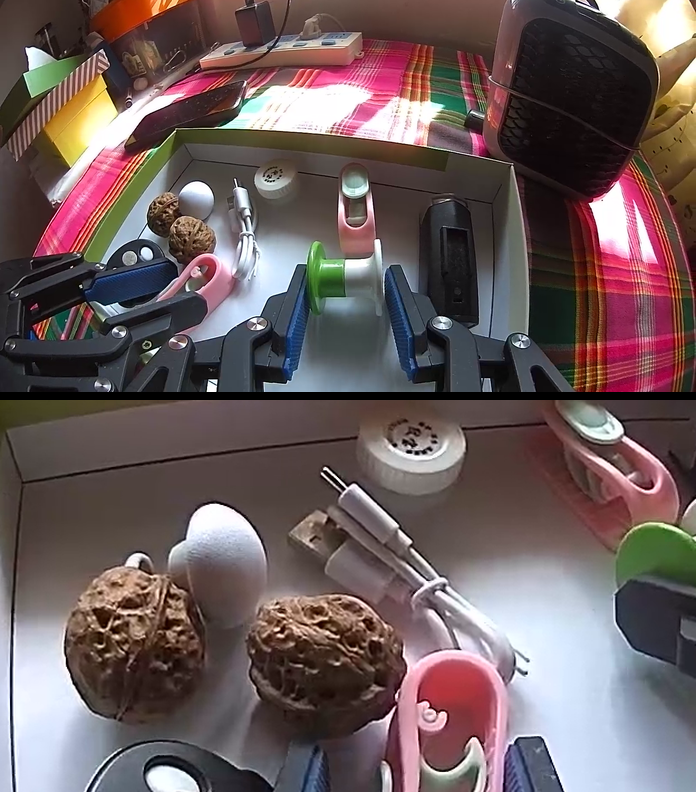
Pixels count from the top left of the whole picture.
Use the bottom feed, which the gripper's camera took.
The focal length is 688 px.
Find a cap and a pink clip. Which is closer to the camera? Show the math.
Cap: at (411, 456), depth ≈ 16.2 cm
Pink clip: at (442, 778), depth ≈ 12.2 cm
Depths: 12.2 < 16.2
Answer: pink clip
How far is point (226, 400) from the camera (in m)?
0.164
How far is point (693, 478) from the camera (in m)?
0.196
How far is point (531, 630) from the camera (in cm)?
16.2
